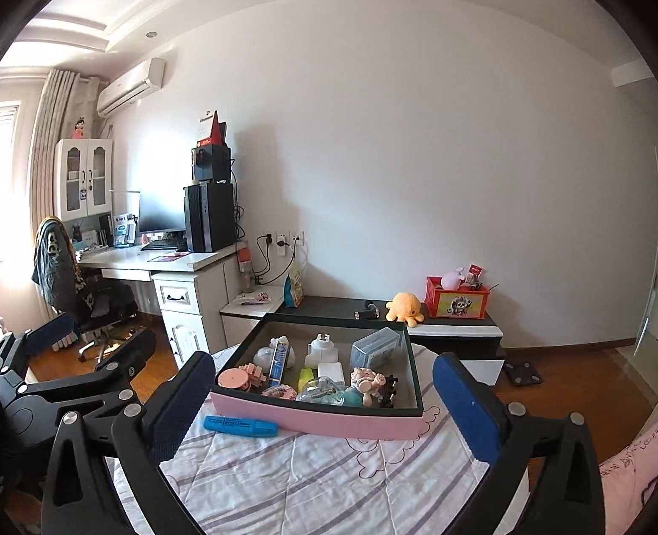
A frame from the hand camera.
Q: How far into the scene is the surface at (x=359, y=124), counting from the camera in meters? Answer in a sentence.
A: Along the camera's viewing axis, the surface at (x=359, y=124) is 1.30 meters out.
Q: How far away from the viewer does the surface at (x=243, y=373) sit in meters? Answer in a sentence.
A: The distance between the lens and the surface at (x=243, y=373) is 0.33 meters.
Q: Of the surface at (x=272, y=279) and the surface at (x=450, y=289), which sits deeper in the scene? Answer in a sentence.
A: Ranking the surface at (x=272, y=279) and the surface at (x=450, y=289) by depth, the farther comes out as the surface at (x=272, y=279).
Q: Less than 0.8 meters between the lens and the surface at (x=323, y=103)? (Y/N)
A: N
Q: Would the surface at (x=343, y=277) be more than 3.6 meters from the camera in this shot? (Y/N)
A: N
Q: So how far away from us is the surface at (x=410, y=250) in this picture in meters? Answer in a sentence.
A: The camera sees the surface at (x=410, y=250) at a depth of 1.42 meters.
